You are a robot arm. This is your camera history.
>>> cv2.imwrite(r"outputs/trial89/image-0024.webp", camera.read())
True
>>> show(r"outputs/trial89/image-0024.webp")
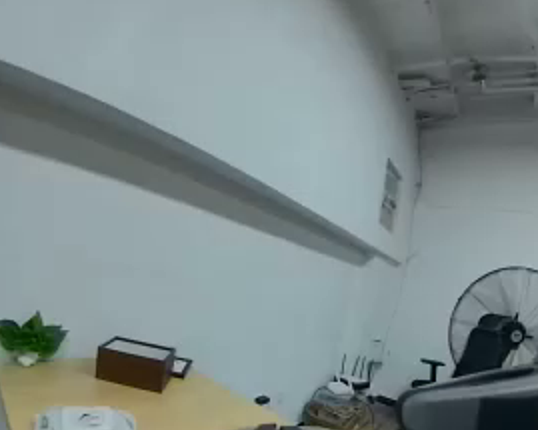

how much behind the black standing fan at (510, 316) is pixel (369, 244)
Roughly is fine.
0.8 m

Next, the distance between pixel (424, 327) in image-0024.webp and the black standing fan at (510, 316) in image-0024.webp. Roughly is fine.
1.2 m

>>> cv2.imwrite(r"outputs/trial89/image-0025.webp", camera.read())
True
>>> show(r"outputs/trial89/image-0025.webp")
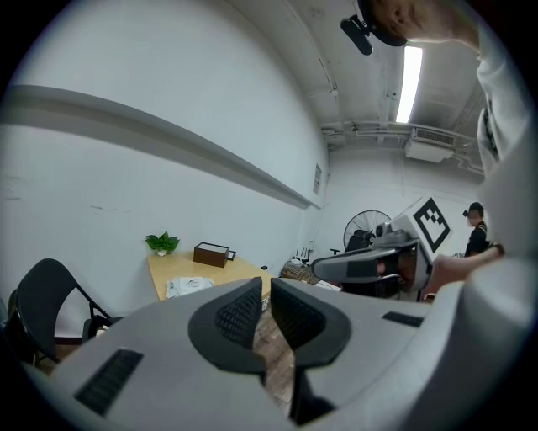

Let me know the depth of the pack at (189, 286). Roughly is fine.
0.4 m

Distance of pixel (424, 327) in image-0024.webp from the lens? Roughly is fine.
2.6 m

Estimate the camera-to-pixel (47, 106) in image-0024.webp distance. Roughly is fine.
0.8 m

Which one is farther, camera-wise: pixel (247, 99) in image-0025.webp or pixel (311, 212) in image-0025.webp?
pixel (311, 212) in image-0025.webp

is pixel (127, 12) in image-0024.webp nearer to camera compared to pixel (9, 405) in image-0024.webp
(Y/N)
N

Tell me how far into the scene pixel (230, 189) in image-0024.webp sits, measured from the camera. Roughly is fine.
1.4 m

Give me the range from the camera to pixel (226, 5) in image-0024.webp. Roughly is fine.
1.2 m

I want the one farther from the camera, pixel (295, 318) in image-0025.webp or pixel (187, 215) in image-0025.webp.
pixel (187, 215) in image-0025.webp

